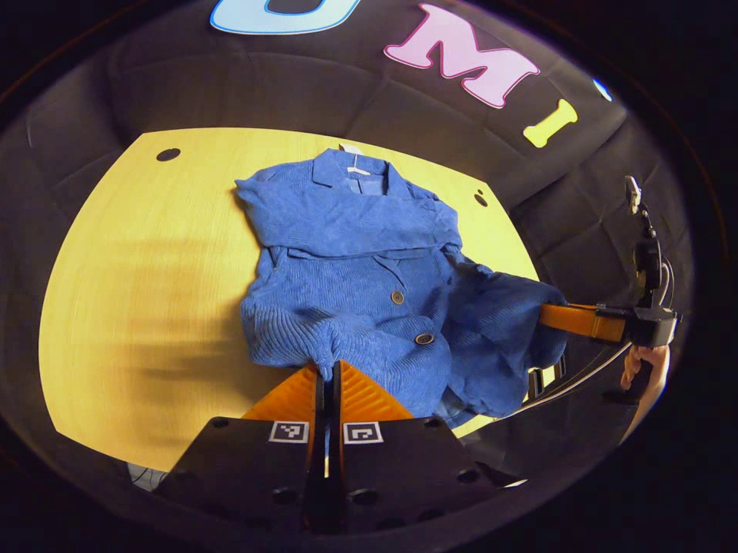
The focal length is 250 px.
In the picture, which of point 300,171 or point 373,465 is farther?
point 300,171

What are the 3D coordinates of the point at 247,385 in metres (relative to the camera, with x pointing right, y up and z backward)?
(-0.133, -0.142, -0.228)

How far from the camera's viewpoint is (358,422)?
8.2 centimetres

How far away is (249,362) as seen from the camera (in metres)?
0.242

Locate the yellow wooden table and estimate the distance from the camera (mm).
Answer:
(142, 307), 212 mm

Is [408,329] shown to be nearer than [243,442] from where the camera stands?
No

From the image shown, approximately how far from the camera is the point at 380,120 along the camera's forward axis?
506 mm

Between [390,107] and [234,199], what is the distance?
1.453 ft

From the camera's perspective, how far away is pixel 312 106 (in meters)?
0.433

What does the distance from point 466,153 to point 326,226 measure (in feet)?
1.939

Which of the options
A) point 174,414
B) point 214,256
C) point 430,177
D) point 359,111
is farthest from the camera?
point 430,177

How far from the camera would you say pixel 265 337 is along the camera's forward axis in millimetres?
144

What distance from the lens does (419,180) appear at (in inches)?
22.52

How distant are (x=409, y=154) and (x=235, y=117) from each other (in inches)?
19.23

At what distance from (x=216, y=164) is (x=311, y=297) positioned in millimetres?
374

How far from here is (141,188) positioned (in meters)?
0.290

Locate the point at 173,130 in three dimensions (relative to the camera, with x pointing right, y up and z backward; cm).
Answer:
(-47.9, 44.8, -37.0)

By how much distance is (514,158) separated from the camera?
0.646m

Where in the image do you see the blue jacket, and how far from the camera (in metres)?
(366,307), 0.319 metres
